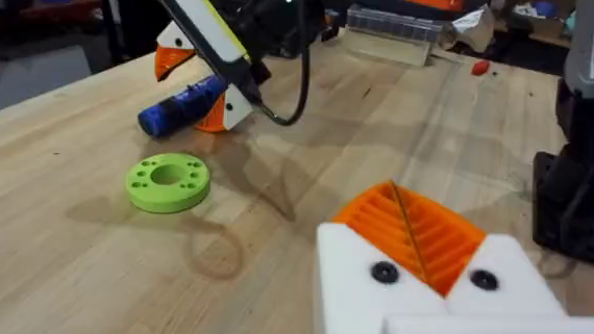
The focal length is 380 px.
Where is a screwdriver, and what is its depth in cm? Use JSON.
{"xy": [183, 105], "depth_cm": 52.6}
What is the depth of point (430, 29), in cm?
76.2
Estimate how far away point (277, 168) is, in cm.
48.4
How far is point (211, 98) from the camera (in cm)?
55.8
